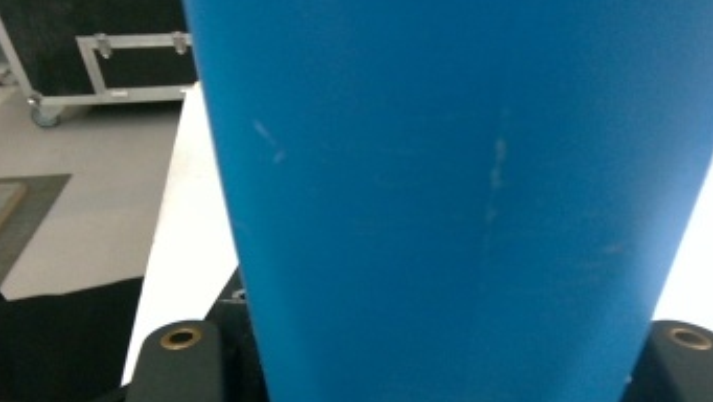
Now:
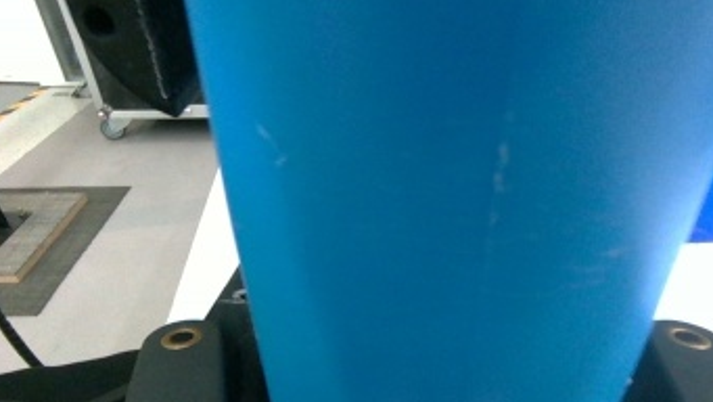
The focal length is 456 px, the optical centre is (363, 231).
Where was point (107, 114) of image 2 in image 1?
[38, 101]
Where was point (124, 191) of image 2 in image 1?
[65, 179]
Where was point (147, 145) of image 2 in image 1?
[84, 132]
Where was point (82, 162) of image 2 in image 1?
[16, 152]
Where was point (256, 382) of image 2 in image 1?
on the gripper
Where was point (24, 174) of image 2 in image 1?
out of view
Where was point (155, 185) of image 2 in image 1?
[98, 171]
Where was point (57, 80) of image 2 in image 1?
out of view
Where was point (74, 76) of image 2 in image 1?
out of view
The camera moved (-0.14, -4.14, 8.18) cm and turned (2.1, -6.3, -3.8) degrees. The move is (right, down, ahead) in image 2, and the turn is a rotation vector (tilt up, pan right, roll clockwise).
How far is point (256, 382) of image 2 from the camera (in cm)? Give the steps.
Same point in image 1: it moves with the camera, so can't triangulate
Depth by eye ~ 7.8 cm
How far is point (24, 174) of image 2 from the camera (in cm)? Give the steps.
Same point in image 1: out of view, so can't triangulate
Depth by eye ~ 168.9 cm
